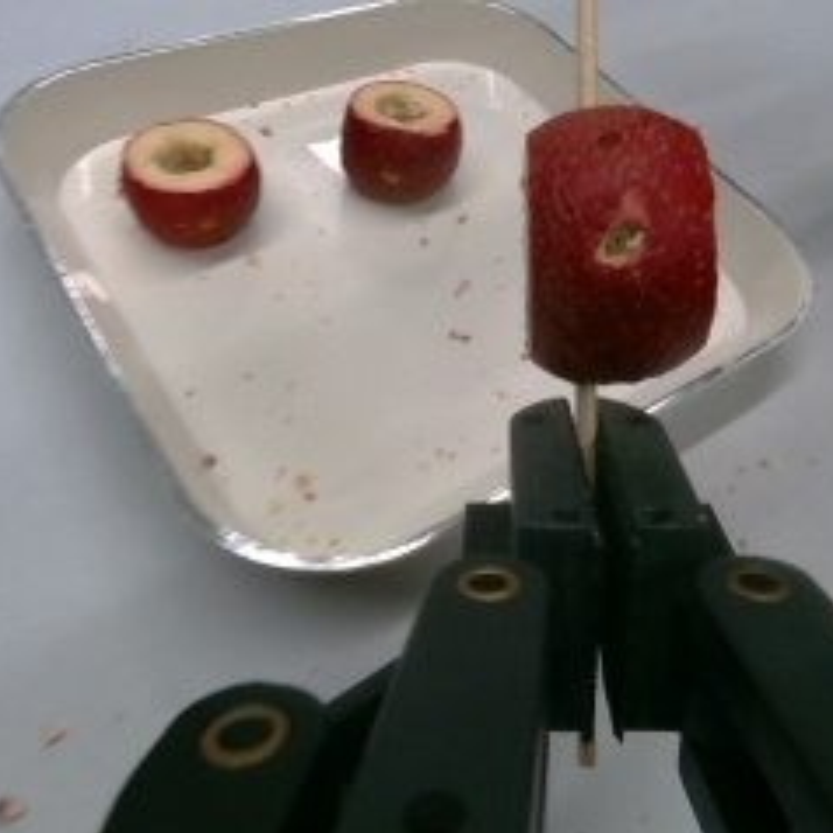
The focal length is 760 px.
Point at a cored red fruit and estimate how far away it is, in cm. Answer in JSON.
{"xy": [621, 197], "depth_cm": 7.1}
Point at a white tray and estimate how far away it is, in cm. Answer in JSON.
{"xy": [313, 348], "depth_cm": 16.4}
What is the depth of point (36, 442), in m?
0.145
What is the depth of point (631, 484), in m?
0.079
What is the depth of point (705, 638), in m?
0.066
